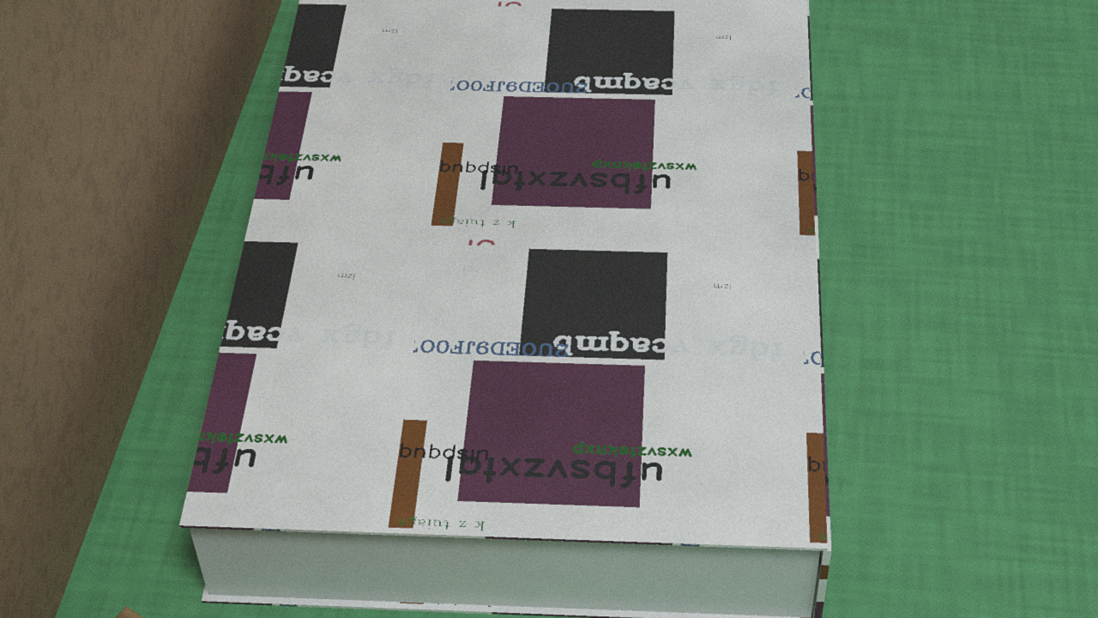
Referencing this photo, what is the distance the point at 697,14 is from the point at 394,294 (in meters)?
0.149

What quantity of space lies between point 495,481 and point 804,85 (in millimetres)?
175

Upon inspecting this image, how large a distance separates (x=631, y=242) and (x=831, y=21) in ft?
0.524

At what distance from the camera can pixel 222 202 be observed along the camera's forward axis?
2.030 ft

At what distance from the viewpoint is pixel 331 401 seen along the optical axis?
517mm

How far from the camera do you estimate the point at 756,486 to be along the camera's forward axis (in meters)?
0.495

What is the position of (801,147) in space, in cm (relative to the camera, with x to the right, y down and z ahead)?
(7.5, -4.8, 57.7)

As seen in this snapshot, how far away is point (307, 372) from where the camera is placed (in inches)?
20.64

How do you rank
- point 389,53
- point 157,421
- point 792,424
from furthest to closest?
point 389,53
point 157,421
point 792,424

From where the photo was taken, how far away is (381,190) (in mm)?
570

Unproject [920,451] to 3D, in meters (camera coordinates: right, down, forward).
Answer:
(0.105, 0.040, 0.546)

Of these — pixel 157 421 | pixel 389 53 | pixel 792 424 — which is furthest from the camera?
pixel 389 53

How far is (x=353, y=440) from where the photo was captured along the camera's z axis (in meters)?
0.508

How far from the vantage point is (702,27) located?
0.615 meters

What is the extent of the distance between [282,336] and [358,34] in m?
0.127

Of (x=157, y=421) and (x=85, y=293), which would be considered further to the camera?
(x=157, y=421)

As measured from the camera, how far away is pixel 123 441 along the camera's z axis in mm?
556

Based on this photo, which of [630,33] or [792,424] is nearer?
[792,424]

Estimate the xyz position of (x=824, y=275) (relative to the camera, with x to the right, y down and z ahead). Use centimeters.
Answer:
(8.4, -1.0, 59.1)

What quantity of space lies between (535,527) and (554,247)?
0.318 ft

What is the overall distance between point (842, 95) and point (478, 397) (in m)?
0.197

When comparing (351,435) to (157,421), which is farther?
(157,421)

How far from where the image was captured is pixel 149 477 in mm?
547
